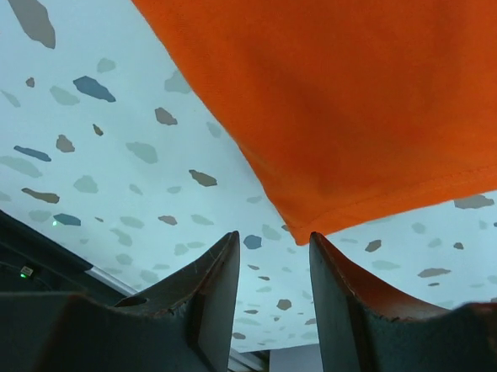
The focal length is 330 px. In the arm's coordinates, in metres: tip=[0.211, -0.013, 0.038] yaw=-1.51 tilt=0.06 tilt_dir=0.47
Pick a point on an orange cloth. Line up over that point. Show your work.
Orange cloth: at (369, 105)
Where the gripper would land: (275, 192)
Error right in the image: about 0.039 m
Error up in the image: about 0.050 m
Image right, in the arm's axes = (cos(yaw), sin(yaw)) = (cos(-1.51), sin(-1.51)) = (0.061, -0.998)
Image up, in the arm's axes = (-sin(yaw), cos(yaw)) = (0.998, 0.061)
Move = error right * image right + error up * image up = 0.039 * (0.061, -0.998) + 0.050 * (0.998, 0.061) = (0.052, -0.036) m
Target = tip + move = (0.211, -0.013) + (0.052, -0.036) = (0.263, -0.049) m
Length of the move = sqrt(0.052^2 + (-0.036)^2) = 0.063 m
Lined up before the move (within 0.02 m)? 0.063 >= 0.02, so no
